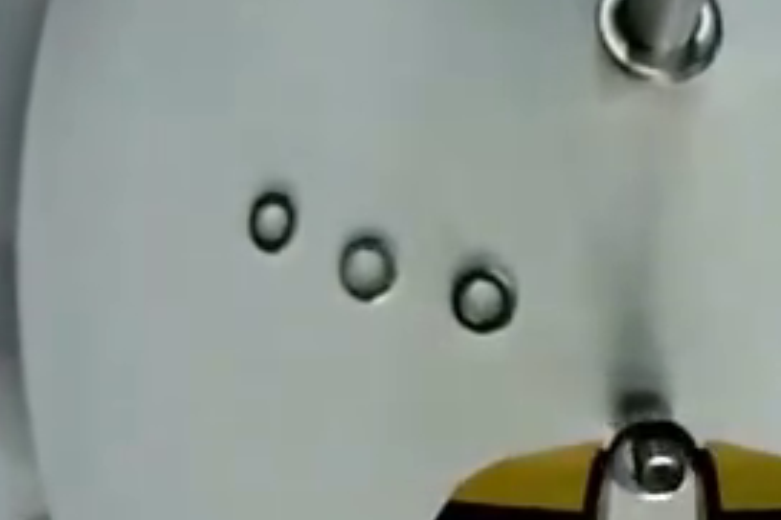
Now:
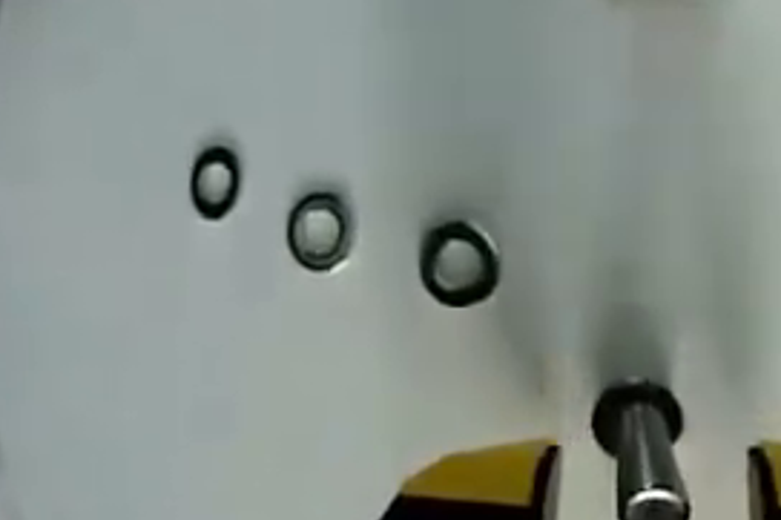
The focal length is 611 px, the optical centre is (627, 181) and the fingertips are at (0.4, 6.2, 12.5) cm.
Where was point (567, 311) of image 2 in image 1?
[572, 342]
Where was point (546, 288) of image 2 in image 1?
[555, 323]
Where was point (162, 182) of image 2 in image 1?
[216, 217]
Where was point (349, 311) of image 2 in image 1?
[389, 337]
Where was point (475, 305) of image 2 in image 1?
[496, 334]
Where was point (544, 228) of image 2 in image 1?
[555, 274]
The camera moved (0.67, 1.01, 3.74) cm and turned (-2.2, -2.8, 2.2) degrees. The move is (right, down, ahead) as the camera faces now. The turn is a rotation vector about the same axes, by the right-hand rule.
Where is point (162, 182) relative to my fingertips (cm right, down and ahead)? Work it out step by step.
Same point in image 1: (216, 217)
Lens distortion: too large to triangulate
Estimated depth ≈ 13.7 cm
Right of the camera ≈ -13.3 cm
Down from the camera ≈ 0.0 cm
Offset = (right, down, depth) − fingertips = (-13.3, 0.0, 13.7) − (0.4, 6.2, 12.5) = (-13.7, -6.2, 1.2) cm
Would closing now pinch that exact spot? no
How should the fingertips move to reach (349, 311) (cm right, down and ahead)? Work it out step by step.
Same point in image 1: (389, 337)
Lens distortion: large, but it has little effect on this depth
Without the rotation = (389, 337) rotated by (2.2, 2.8, -2.2) degrees = (430, 318)
Shift in x = 430 − 349 = 81 px
Pixels from centre = 430 − 627 = -197 px
Depth = (focal length × move right − pixels from centre × move ahead) / shift = (611 × 0.67 − (-197) × 3.74) / 81 = (409.37 − (-736.78)) / 81 = 1146.15 / 81 = 14.2 cm
Right of the camera ≈ -7.1 cm
Down from the camera ≈ 3.3 cm
Offset = (right, down, depth) − fingertips = (-7.1, 3.3, 14.2) − (0.4, 6.2, 12.5) = (-7.5, -2.9, 1.7) cm
Would closing now pinch that exact spot? no
